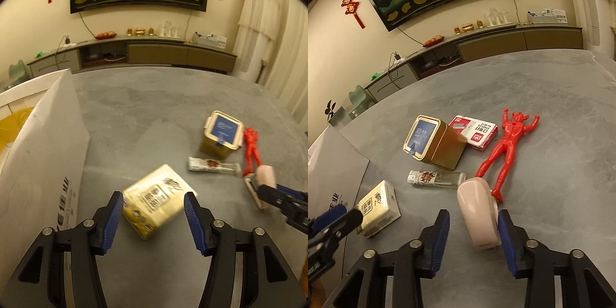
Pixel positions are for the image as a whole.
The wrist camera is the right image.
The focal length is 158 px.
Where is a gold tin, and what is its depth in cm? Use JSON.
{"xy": [436, 144], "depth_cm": 15.5}
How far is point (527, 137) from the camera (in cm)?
18.3
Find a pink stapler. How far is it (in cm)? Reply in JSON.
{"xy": [480, 217], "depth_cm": 11.5}
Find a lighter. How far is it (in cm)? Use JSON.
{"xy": [436, 178], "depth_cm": 18.2}
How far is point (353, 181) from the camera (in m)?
0.236
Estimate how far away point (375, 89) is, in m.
1.326
